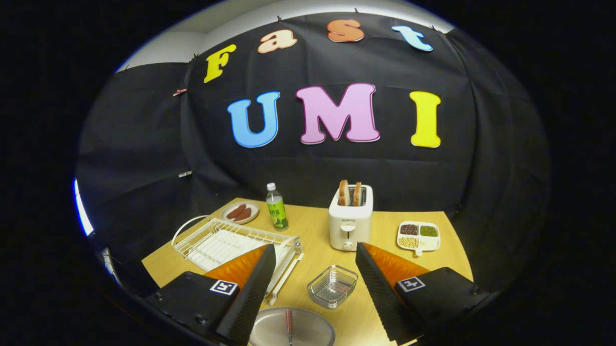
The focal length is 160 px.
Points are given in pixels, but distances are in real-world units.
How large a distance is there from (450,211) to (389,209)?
0.409 metres

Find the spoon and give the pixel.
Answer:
[289,336]

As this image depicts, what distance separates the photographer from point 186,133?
0.924 meters

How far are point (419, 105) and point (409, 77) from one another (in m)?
0.167

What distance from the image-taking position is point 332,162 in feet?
2.370

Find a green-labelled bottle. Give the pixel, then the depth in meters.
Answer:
[276, 207], 0.541 meters

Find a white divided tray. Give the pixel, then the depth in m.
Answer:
(418, 235), 0.393 m

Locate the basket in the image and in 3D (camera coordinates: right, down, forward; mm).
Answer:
[333,286], at (57, 307, 298)

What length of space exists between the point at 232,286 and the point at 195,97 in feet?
4.260

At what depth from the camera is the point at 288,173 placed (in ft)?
2.619

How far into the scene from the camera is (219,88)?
0.764m

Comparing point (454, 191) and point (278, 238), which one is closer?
point (278, 238)

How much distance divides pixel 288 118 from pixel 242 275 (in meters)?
0.729

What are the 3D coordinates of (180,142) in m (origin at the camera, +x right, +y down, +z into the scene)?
(-0.911, -0.265, 0.898)

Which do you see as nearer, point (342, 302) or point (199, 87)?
point (342, 302)

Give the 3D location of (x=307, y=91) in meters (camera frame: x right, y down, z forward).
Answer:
(-0.007, -0.418, 0.651)

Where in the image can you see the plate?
(312, 328)

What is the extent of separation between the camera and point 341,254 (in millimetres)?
420

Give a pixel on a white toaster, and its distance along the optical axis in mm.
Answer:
(350,215), 388 mm

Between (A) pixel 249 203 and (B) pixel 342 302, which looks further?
(A) pixel 249 203

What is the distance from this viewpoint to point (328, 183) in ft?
2.485

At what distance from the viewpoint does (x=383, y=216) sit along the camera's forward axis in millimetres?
574

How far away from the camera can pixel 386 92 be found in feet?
1.880
